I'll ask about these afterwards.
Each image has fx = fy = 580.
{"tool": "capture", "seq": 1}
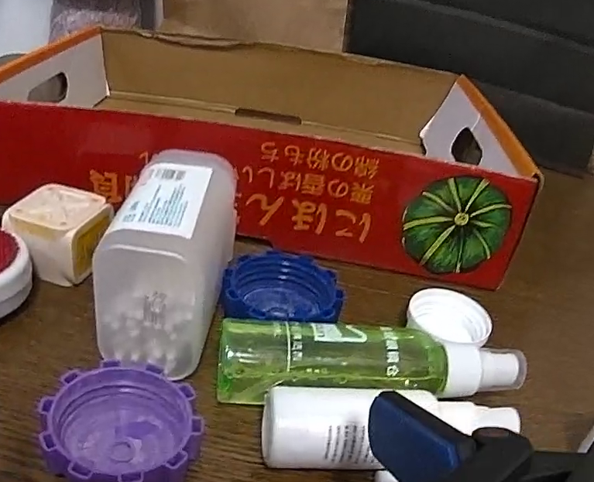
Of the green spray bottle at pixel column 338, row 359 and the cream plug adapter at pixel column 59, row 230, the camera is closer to the green spray bottle.
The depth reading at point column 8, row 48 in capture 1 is 26.8 inches.
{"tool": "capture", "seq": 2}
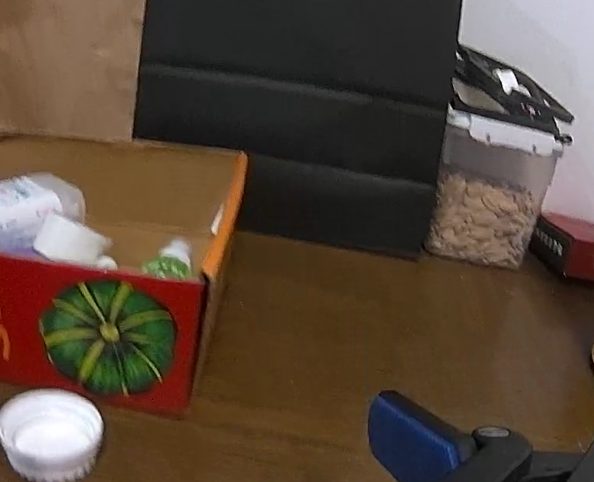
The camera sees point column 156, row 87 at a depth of 17.7 inches.
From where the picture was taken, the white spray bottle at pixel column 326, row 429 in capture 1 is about 7.1 inches away.
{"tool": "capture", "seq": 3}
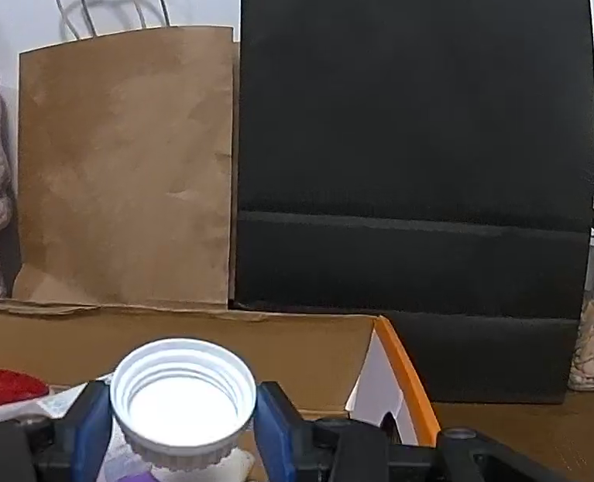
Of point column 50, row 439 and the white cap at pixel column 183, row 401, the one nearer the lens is point column 50, row 439.
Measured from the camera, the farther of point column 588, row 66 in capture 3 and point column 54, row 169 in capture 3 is point column 54, row 169 in capture 3.
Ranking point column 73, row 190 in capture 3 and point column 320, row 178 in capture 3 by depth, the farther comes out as point column 73, row 190 in capture 3.
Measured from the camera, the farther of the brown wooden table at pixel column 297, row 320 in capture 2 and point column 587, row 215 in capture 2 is point column 587, row 215 in capture 2.
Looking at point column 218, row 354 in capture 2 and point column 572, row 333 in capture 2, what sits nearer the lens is point column 218, row 354 in capture 2.
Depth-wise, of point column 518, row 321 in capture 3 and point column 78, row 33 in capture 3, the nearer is point column 518, row 321 in capture 3.
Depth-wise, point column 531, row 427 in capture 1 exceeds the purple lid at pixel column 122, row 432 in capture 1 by 1.9 inches.
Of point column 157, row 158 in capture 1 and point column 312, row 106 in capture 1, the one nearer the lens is point column 157, row 158 in capture 1.
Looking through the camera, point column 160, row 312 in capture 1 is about 7.9 inches away.
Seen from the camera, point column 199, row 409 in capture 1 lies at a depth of 8.3 inches.
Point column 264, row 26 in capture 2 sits 17.0 inches from the camera.
